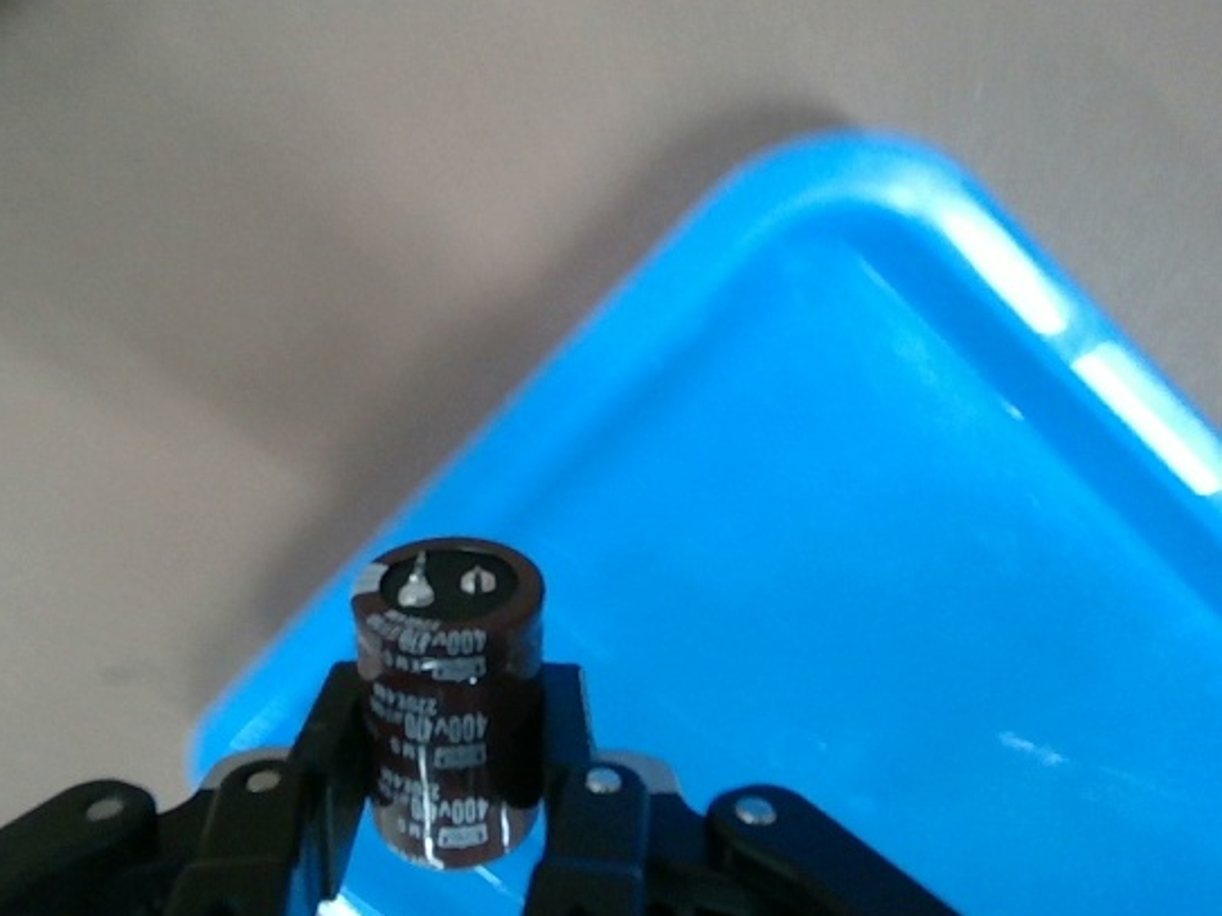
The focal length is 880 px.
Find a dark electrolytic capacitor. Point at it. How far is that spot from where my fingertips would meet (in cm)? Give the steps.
Where the fingertips would meet: pixel (454, 744), depth ≈ 16.4 cm
Dark electrolytic capacitor: pixel (444, 608), depth ≈ 13.0 cm
Forward = object depth − fingertip depth = 13.0 − 16.4 = -3.4 cm
Right of the fingertips ≈ 0.1 cm
Down from the fingertips ≈ -3.3 cm
Straight-line distance = √(forward² + right² + down²) = √((-3.4)² + 0.1² + (-3.3)²) = 4.7 cm
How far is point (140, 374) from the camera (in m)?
0.240
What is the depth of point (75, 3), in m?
0.207
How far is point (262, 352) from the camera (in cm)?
23.3
